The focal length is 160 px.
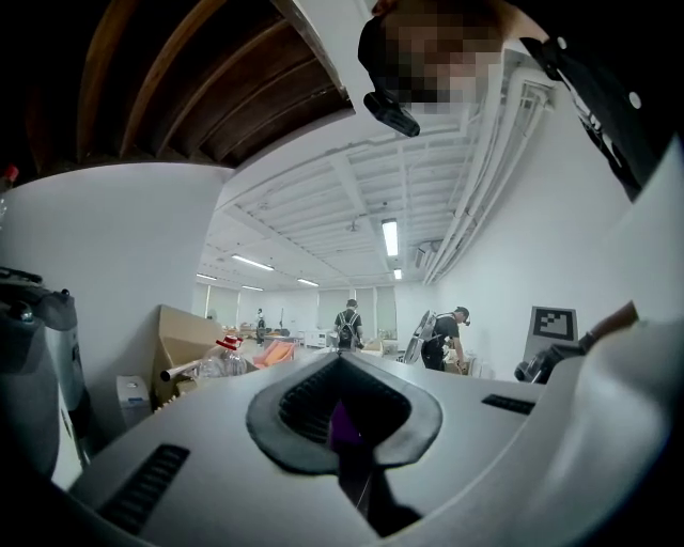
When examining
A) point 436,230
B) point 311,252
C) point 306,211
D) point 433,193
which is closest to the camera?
point 433,193

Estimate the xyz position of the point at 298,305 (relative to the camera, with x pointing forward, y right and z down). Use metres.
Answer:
(4.833, -1.194, 0.948)

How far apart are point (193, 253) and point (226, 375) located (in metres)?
0.997

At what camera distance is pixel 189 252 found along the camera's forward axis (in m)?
1.008

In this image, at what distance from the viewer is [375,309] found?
4.712m

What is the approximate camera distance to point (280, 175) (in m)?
1.277

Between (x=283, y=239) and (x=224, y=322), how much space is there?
3.715m

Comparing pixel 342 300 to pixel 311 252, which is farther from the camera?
pixel 342 300

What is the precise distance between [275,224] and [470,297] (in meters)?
3.658

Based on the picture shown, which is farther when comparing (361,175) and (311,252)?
(311,252)

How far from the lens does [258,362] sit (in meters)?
2.580

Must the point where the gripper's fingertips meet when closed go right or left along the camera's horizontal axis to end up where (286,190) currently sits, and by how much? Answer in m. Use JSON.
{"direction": "left", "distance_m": 0.626}

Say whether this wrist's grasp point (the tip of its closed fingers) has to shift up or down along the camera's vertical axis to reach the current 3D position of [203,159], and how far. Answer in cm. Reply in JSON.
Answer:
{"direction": "up", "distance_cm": 101.0}

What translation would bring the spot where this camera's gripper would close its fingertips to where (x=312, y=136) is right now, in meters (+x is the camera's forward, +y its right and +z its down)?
(0.829, -0.186, -1.042)

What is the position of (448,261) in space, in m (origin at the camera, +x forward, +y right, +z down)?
(3.276, 2.540, -0.300)

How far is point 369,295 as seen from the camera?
480.8 centimetres

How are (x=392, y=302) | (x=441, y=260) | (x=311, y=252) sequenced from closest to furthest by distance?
(x=441, y=260)
(x=311, y=252)
(x=392, y=302)

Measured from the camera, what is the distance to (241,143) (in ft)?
3.491

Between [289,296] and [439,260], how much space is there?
4217mm

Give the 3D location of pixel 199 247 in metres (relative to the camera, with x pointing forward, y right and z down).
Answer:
(1.093, -1.149, -0.225)

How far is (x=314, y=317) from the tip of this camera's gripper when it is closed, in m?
4.850

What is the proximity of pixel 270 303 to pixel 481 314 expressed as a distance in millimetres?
5257

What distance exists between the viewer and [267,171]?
1.234 m

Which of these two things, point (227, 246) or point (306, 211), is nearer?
point (306, 211)

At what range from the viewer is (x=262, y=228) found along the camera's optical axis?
96.89 inches

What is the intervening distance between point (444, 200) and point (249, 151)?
2338 mm

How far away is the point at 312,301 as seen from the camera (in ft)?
15.902
